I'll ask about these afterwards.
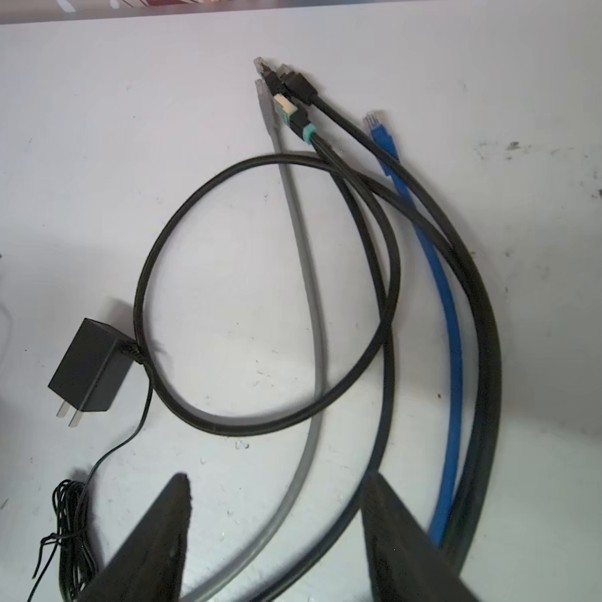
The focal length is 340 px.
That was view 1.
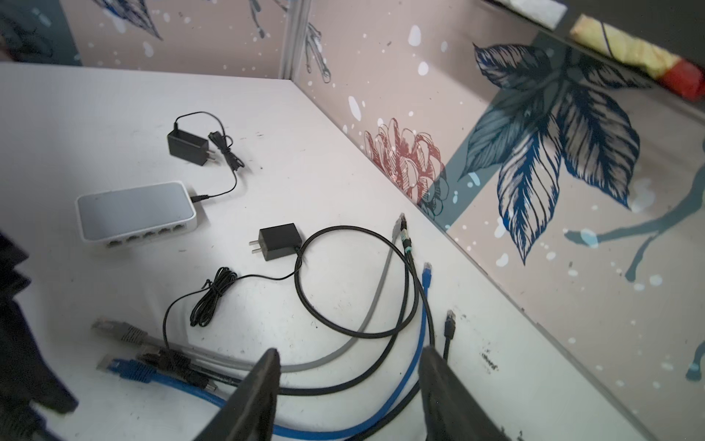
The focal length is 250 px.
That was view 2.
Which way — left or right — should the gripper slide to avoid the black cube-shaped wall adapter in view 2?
right
